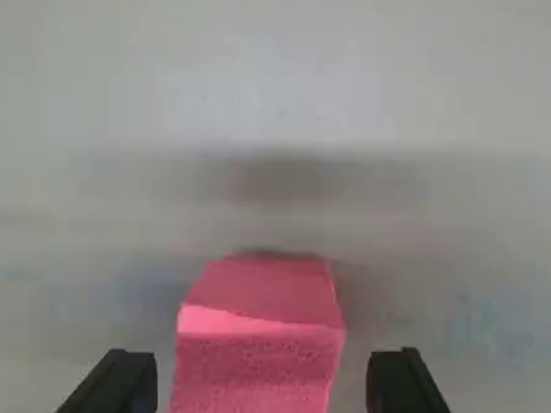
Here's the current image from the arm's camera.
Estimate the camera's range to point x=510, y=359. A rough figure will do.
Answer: Approximately 30 cm.
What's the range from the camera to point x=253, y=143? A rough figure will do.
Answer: Approximately 28 cm.
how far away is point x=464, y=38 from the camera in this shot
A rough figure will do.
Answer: Approximately 27 cm.
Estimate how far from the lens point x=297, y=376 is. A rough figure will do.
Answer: Approximately 17 cm.
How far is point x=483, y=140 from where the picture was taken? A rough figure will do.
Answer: Approximately 28 cm.
